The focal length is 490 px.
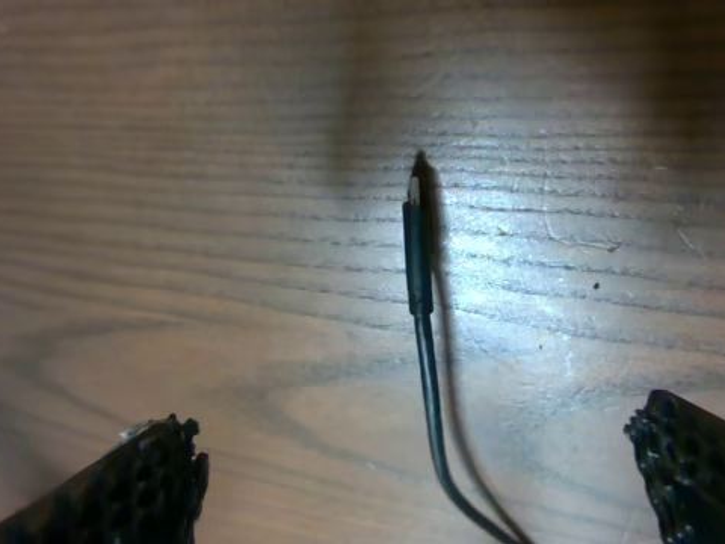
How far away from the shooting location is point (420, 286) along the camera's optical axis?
130mm

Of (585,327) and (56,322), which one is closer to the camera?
(585,327)

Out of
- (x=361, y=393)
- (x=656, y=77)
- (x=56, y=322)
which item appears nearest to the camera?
(x=656, y=77)

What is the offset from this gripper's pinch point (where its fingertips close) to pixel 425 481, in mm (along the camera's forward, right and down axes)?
(90, 17, 45)

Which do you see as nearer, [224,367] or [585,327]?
[585,327]

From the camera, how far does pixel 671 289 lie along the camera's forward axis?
4.52 inches

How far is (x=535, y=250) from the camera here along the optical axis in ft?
0.40

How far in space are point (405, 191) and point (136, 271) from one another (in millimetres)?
100

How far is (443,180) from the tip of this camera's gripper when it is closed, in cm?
6.3

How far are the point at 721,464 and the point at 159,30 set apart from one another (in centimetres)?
14.1

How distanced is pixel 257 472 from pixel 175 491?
0.457 feet

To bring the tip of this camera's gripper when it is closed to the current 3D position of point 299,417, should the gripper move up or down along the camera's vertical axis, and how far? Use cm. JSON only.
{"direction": "down", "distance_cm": 2.0}

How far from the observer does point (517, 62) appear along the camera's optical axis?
100mm

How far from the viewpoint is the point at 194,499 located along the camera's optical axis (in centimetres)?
9.3

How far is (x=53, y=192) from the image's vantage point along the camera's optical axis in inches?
6.34

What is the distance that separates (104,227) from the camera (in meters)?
0.16

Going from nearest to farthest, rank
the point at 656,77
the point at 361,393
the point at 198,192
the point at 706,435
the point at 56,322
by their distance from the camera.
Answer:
the point at 706,435, the point at 656,77, the point at 198,192, the point at 361,393, the point at 56,322

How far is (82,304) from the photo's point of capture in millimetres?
188

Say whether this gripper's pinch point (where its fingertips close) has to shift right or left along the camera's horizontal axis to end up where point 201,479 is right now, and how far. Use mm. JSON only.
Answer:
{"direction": "left", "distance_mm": 38}

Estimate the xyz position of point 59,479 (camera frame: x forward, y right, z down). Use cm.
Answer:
(27.7, -16.4, 11.3)

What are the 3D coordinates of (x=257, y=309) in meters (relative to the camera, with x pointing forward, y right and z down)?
(0.162, -0.034, 0.012)

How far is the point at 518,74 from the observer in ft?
0.33

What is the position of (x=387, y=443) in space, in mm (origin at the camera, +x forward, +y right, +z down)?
(179, 9, 63)

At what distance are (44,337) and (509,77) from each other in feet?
0.67

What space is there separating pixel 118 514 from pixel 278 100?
0.09 metres

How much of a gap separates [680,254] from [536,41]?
2.34 inches

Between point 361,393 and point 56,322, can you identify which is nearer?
point 361,393
